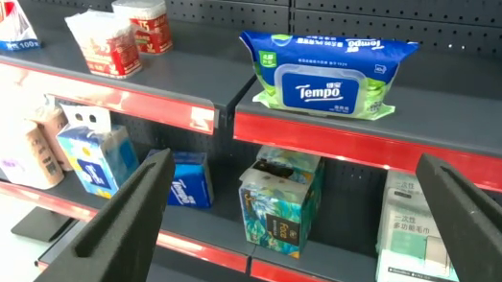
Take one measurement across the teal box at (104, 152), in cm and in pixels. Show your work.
Physical size ≈ 15.2 cm
Edge pixels: (74, 169), (129, 139)
Size in the image = √((129 − 74)² + (169 − 139)²) = 63 px
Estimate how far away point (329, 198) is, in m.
0.808
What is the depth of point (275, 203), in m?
0.582
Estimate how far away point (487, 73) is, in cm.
50.9
